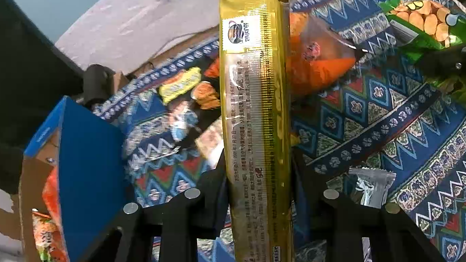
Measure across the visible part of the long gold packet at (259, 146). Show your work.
True size ≈ 2.9 cm
Edges: (225, 147), (290, 146)
Size in the image = sqrt((290 - 225)^2 + (147 - 146)^2) = 65 px
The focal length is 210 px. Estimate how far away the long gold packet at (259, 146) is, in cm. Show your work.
Distance = focal length * true size / size in the image = 210 * 2.9 / 65 = 9.4 cm
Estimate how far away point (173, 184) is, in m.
0.20
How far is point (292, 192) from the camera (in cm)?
9.4
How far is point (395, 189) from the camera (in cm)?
16.4
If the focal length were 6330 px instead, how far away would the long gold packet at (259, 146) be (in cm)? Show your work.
Distance = focal length * true size / size in the image = 6330 * 2.9 / 65 = 282.4 cm
